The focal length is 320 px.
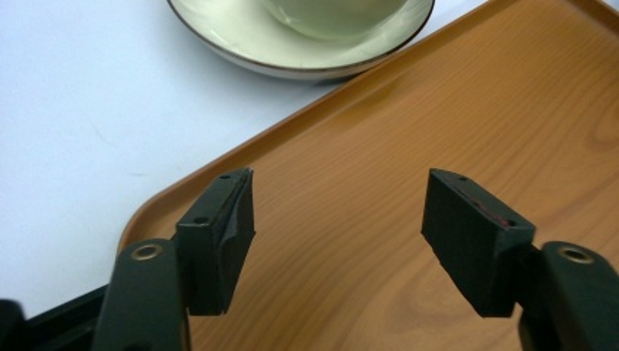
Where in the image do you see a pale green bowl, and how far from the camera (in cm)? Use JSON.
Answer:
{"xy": [329, 15], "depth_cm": 20.2}

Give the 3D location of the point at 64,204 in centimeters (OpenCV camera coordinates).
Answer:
(-12.9, 1.5, 16.5)

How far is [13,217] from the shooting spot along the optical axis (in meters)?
0.160

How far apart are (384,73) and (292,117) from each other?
0.243 ft

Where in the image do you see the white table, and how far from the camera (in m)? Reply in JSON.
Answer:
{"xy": [88, 110], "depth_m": 0.189}

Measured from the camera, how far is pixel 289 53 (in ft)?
0.690

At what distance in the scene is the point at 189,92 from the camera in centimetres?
19.9

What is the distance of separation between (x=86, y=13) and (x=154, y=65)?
6.7 cm

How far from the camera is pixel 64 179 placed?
171 millimetres

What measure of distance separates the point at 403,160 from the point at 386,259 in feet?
0.200

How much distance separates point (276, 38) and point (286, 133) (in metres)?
0.075

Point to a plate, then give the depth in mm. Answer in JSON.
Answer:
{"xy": [241, 44], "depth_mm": 207}

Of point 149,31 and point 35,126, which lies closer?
point 35,126

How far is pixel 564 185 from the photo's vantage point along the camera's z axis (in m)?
0.193

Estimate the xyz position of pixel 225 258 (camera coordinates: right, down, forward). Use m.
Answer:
(-0.020, 0.020, 0.076)

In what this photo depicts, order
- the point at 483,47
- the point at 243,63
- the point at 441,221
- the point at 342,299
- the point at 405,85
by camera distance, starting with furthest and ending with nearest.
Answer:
the point at 483,47, the point at 405,85, the point at 243,63, the point at 342,299, the point at 441,221

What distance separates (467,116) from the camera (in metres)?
0.207

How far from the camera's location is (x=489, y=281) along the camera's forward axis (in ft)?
0.237

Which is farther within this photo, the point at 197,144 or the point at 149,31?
the point at 149,31

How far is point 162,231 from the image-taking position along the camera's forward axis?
16.2cm
